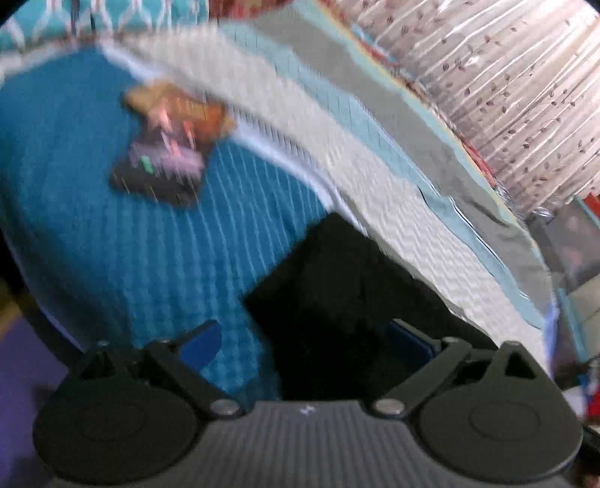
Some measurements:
Input: how far apart the point at (508, 269) and the point at (480, 140)
Use metres. Format: JSON
Output: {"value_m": 0.847}
Input: Which one is less deep in the scene, the point at (411, 418) or the point at (458, 220)? Format: JSON
Output: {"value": "point at (411, 418)"}
Input: Compute the depth difference, the point at (475, 231) minus the point at (144, 388). Use metres. Format: JSON
Output: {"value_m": 0.568}
